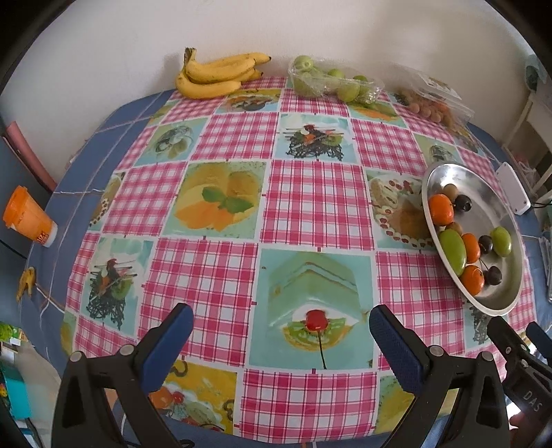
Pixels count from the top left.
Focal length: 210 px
(1) Guess how far the point at (352, 94) is from the lens.
Solution: Roughly 31.2 cm.
(2) Would you say the steel plate located at (445, 174) sits under 50 cm away from the camera? Yes or no?
Solution: yes
(3) From the camera's point of view, is the point at (112, 345) more than 30 cm away? Yes or no?
Solution: no
